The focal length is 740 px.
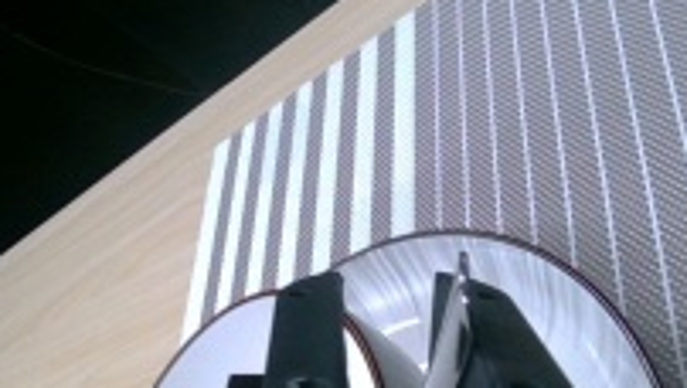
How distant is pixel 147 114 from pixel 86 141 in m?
0.155

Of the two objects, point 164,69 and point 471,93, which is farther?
point 164,69

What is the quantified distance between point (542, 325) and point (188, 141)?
323 mm

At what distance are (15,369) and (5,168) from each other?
1.120 metres

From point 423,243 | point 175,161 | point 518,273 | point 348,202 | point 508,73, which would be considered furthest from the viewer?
point 175,161

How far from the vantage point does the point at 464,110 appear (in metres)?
0.303

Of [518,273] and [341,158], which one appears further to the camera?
[341,158]

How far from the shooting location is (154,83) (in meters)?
1.682

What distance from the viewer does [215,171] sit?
43.3 cm

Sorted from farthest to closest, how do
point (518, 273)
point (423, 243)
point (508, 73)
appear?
point (508, 73) > point (423, 243) > point (518, 273)

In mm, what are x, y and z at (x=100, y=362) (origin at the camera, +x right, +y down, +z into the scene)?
(-144, 99, 424)

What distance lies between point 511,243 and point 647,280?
0.040 meters

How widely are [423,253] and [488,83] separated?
0.096 metres

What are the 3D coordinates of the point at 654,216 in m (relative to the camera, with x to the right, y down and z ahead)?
(0.090, 0.007, 0.219)

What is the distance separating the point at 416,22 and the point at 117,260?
0.811 feet

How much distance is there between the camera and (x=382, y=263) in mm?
243

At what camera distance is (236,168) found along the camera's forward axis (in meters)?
0.416

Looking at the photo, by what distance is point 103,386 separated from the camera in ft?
1.338

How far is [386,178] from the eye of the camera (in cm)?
31.7

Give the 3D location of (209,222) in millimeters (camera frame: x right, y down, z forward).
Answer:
(-75, 16, 410)

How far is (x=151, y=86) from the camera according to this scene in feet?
5.521

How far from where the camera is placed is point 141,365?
0.388m

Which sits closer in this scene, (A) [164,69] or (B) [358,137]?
(B) [358,137]
